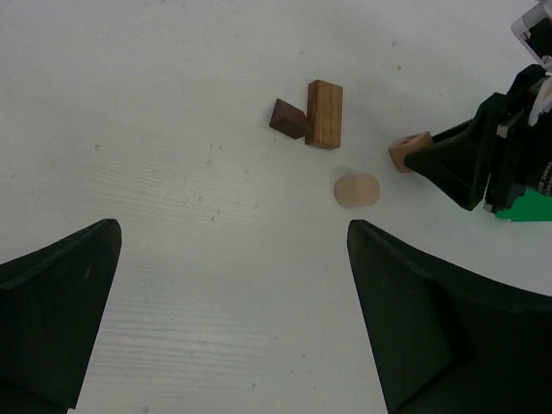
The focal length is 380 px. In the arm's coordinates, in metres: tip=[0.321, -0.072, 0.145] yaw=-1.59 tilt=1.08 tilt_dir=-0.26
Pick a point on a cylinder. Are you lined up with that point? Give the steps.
Cylinder: at (357, 190)
Spot straight below the gripper: (154, 250)
Offset right in the image ≈ 0.168 m
Offset up in the image ≈ 0.053 m
Image right, in the arm's axes = (cos(yaw), sin(yaw)) = (cos(-1.59), sin(-1.59)) = (-0.019, -1.000)
Image up, in the arm's axes = (-sin(yaw), cos(yaw)) = (1.000, -0.019)
Move = offset right * image right + offset up * image up = 0.168 * (-0.019, -1.000) + 0.053 * (1.000, -0.019) = (0.050, -0.169) m
New position = tip + move = (0.321, -0.072) + (0.050, -0.169) = (0.371, -0.241) m
Length of the move = sqrt(0.050^2 + (-0.169)^2) = 0.176 m
Lined up (within 0.02 m)? 0.176 >= 0.02, so no
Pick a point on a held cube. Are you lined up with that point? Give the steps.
Held cube: at (408, 149)
Spot straight below the gripper: (154, 250)
Offset right in the image ≈ 0.239 m
Offset up in the image ≈ 0.101 m
Image right, in the arm's axes = (cos(yaw), sin(yaw)) = (cos(-1.59), sin(-1.59)) = (-0.019, -1.000)
Image up, in the arm's axes = (-sin(yaw), cos(yaw)) = (1.000, -0.019)
Move = offset right * image right + offset up * image up = 0.239 * (-0.019, -1.000) + 0.101 * (1.000, -0.019) = (0.096, -0.241) m
New position = tip + move = (0.321, -0.072) + (0.096, -0.241) = (0.417, -0.313) m
Length of the move = sqrt(0.096^2 + (-0.241)^2) = 0.259 m
Lined up (within 0.02 m)? 0.259 >= 0.02, so no
